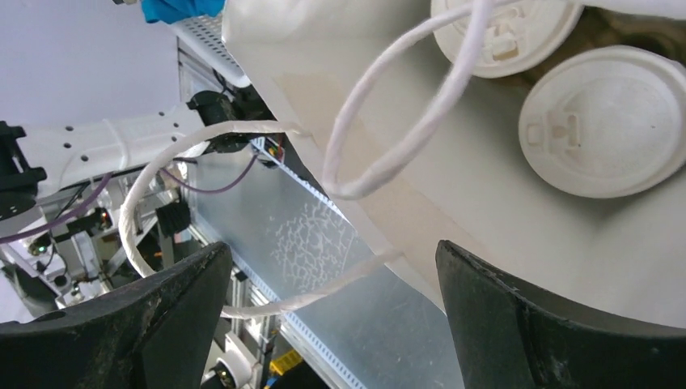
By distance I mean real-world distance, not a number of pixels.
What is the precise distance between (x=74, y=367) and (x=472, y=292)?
0.328ft

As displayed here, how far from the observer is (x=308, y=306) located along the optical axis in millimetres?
746

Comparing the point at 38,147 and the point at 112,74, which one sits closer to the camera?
the point at 38,147

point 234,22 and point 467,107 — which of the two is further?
point 467,107

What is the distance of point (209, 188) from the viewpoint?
0.871 m

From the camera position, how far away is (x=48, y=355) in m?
0.055

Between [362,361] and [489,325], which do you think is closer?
[489,325]

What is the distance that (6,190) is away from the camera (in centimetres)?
32.7

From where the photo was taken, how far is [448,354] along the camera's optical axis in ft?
1.700

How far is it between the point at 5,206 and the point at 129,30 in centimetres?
45.5

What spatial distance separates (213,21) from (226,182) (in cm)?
36.3

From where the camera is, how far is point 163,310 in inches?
3.53

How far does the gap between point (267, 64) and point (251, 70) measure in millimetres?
12

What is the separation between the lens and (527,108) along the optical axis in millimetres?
225

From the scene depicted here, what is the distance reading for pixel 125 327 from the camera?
7.4 cm

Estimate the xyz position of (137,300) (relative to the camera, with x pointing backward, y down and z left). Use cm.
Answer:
(-8.2, 2.4, 4.9)

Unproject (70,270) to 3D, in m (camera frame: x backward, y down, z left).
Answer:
(-0.775, 0.164, 0.612)
